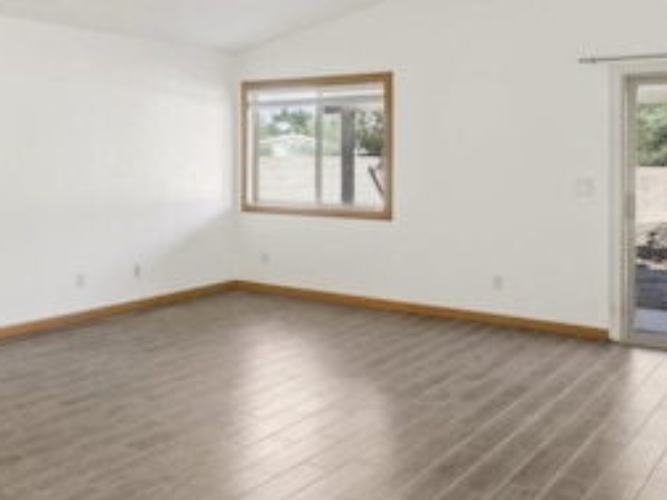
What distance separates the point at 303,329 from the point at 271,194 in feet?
7.36

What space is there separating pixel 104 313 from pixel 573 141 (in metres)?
4.21

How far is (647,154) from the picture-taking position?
650cm

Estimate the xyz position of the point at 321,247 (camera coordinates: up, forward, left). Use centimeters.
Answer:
(5, 782, 18)

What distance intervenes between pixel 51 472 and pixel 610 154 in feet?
16.2

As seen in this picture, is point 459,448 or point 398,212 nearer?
point 459,448

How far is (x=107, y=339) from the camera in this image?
5875 millimetres

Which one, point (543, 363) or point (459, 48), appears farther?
point (459, 48)

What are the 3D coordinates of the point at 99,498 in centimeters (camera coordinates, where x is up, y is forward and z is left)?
(-106, 319, 101)

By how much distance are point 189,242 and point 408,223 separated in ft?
7.12

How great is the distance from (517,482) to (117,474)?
1.79 meters

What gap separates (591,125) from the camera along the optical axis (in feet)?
21.4

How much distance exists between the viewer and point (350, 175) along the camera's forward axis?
7827mm

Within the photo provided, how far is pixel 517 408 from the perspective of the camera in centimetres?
483

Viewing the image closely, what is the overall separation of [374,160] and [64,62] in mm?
3197

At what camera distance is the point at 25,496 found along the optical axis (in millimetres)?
3146

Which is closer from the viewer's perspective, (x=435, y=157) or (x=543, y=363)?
(x=543, y=363)

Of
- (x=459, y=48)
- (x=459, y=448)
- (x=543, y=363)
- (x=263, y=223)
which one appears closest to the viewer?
(x=459, y=448)

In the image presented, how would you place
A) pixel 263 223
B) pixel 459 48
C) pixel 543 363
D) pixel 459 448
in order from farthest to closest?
1. pixel 263 223
2. pixel 459 48
3. pixel 543 363
4. pixel 459 448

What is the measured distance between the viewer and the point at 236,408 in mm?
4449

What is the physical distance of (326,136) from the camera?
7.90m

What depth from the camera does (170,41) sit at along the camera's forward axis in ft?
23.4

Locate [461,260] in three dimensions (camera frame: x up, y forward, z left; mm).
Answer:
(-56, 7141, -1051)
